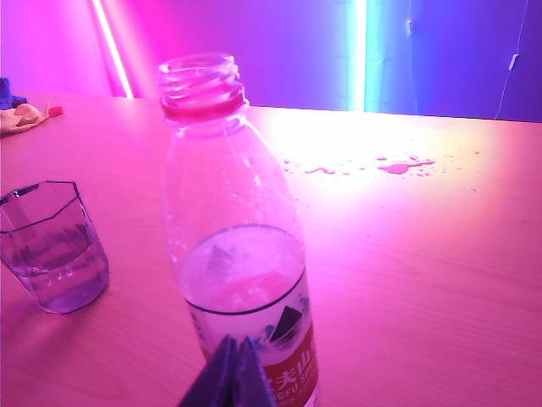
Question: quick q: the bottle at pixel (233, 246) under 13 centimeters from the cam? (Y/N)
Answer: N.

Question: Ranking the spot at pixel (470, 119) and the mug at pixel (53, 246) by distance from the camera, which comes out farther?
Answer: spot at pixel (470, 119)

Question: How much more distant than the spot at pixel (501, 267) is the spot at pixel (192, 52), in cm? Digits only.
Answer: 183.1

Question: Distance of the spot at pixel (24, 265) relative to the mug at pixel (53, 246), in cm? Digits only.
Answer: 2.6

